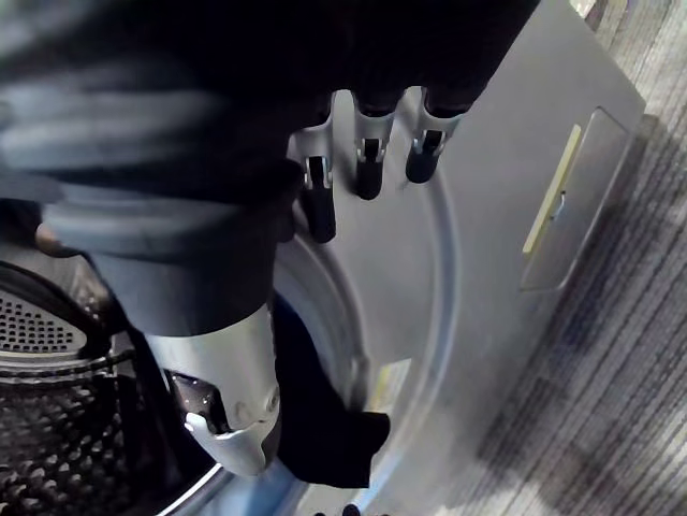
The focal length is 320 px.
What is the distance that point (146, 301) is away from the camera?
0.217 feet

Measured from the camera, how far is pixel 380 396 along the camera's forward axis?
0.251 metres

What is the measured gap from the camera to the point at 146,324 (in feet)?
0.231

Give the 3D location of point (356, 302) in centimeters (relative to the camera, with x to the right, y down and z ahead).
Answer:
(1.3, 2.0, 19.6)

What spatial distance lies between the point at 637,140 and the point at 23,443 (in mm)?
774

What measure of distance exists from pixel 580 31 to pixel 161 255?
0.277 metres

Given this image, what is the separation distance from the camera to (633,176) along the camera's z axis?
1.139 feet

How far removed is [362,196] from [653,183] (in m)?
0.364

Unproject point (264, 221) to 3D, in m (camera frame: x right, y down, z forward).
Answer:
(-0.014, -0.009, 0.064)

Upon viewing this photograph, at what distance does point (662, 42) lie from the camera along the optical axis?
0.317m

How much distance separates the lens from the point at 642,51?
331 mm

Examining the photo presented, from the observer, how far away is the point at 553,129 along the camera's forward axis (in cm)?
22.7

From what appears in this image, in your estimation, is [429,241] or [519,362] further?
[519,362]

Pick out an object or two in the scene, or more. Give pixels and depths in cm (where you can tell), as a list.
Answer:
- drum (64, 409): 45.7 cm
- garment (321, 420)

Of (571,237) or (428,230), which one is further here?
(571,237)

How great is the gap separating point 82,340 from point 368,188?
580 mm

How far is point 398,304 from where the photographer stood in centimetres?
21.8

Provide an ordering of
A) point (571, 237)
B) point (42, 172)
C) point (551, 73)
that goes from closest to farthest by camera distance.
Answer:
1. point (42, 172)
2. point (551, 73)
3. point (571, 237)
